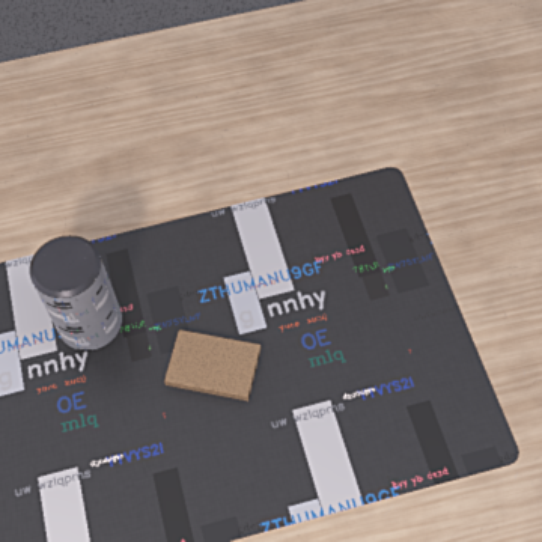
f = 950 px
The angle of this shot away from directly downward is 29 degrees.
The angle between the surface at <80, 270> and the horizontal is 0 degrees.
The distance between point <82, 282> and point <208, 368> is 15.7 centimetres.
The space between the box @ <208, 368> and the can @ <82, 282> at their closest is 6.1 centimetres.
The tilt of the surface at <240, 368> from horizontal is 0 degrees.
